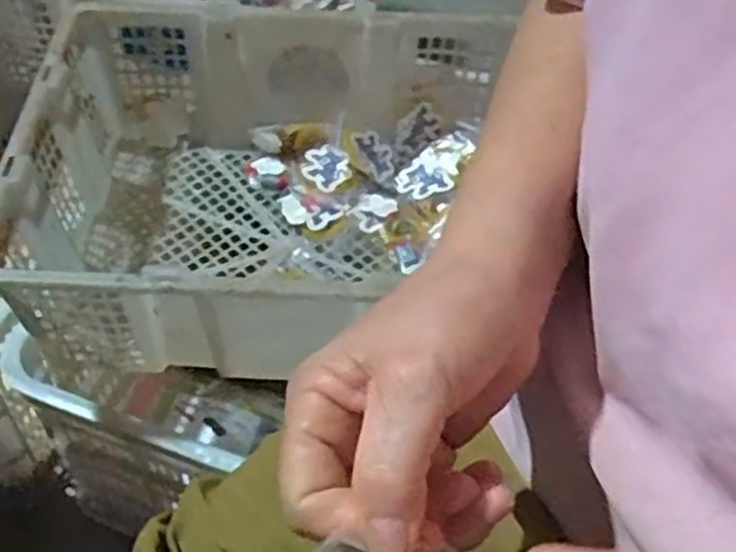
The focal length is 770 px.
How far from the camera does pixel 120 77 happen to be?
2.629 feet

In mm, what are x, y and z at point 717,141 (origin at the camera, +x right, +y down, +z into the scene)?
(104, -40, 240)

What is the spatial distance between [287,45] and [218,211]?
19.2 cm

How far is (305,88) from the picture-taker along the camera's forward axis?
0.817 metres

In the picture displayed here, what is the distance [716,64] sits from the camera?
0.234 m

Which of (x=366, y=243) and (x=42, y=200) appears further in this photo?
(x=366, y=243)

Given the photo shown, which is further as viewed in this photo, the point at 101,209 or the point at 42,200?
the point at 101,209

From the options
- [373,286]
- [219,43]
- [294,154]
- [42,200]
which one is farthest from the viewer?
[294,154]

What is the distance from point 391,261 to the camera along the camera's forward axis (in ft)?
2.676

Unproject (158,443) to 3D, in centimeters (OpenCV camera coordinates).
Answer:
(-18.5, 14.7, 67.5)

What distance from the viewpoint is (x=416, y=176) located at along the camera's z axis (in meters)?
0.858

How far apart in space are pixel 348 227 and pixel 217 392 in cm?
30.9

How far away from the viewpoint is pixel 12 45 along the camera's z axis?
0.844 m

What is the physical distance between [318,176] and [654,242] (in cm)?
60.3

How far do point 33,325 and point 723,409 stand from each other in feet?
1.839

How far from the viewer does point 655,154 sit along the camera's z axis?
0.258m

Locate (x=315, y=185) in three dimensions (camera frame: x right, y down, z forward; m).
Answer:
(-0.058, -0.099, 0.835)

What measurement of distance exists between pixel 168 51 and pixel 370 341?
2.042 feet

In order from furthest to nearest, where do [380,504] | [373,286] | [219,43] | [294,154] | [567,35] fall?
[294,154], [219,43], [373,286], [567,35], [380,504]

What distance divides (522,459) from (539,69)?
0.589 ft

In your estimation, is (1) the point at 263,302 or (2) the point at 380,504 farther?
(1) the point at 263,302

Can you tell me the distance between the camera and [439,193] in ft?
2.736

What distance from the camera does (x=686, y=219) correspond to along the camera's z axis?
25.2 centimetres
